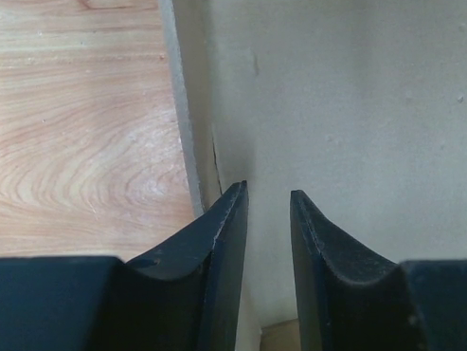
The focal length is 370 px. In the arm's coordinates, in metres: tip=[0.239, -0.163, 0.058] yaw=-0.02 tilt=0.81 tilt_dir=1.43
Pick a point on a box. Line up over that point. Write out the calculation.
Box: pixel (367, 64)
Going straight down, the gripper lands at: (257, 178)
Offset right in the picture ≈ 0.055 m
Offset up in the picture ≈ 0.060 m
Picture right, in the arm's axes = (cos(yaw), sin(yaw)) = (cos(-0.02), sin(-0.02)) = (1.000, -0.020)
Picture up, in the arm's axes = (-sin(yaw), cos(yaw)) = (0.020, 1.000)
Move = offset right × picture right + offset up × picture up = 0.055 × (1.000, -0.020) + 0.060 × (0.020, 1.000) = (0.056, 0.059) m
Target = tip + move = (0.239, -0.163) + (0.056, 0.059) = (0.295, -0.104) m
Distance to move = √(0.056² + 0.059²) = 0.081 m
Lined up before moving (within 0.02 m)? 0.081 ≥ 0.02, so no
